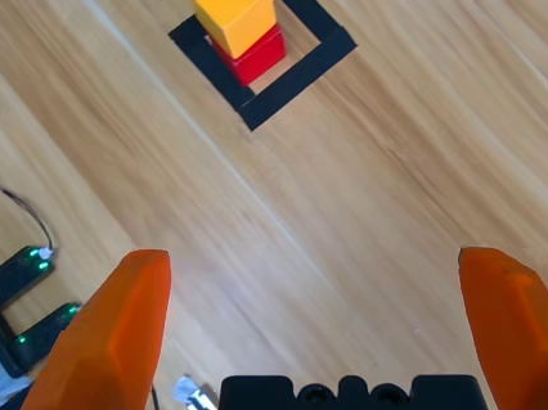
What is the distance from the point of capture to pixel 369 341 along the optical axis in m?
0.350

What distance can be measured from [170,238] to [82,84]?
13.8cm

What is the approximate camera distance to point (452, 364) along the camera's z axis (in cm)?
34.2

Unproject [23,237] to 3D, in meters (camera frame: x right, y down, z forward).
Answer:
(-0.187, 0.025, 0.384)

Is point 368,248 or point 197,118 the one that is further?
point 197,118

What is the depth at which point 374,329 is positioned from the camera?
35.0cm

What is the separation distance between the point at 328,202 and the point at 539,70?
183 mm

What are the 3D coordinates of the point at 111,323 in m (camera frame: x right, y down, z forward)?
(-0.034, 0.025, 0.105)

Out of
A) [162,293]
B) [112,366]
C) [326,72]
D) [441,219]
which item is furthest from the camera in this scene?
[326,72]

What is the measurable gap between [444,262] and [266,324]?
134mm

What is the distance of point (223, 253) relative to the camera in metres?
0.368

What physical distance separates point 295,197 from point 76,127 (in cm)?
17.5

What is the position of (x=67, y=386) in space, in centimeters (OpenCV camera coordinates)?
(-3.7, 3.3, 9.1)

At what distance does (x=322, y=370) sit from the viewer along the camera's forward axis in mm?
350

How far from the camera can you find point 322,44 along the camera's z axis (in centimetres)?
38.5

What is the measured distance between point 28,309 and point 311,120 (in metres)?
0.252

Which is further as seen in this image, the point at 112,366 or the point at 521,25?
the point at 521,25

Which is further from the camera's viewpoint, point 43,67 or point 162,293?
point 43,67

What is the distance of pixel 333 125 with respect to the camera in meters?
0.375

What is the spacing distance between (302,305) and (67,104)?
0.771ft

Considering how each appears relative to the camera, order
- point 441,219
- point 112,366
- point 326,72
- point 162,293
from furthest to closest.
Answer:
point 326,72, point 441,219, point 162,293, point 112,366

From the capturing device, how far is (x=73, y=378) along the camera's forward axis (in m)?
0.093

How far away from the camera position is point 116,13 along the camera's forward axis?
1.324ft
